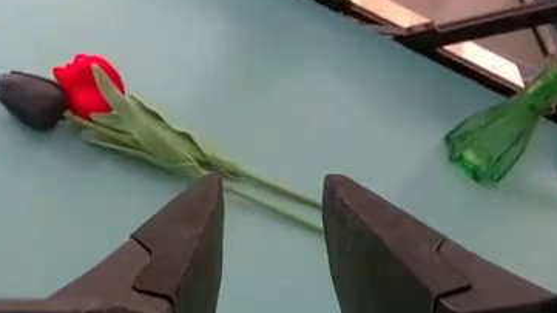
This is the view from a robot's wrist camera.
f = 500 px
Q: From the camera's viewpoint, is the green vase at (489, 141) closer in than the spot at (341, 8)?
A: Yep
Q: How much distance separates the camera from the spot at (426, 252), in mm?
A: 75 mm
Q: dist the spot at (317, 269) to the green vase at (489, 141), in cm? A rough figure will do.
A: 24 cm
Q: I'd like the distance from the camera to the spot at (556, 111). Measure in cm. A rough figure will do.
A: 60 cm
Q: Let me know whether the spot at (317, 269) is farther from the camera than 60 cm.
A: Nope
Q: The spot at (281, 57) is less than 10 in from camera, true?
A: Nope
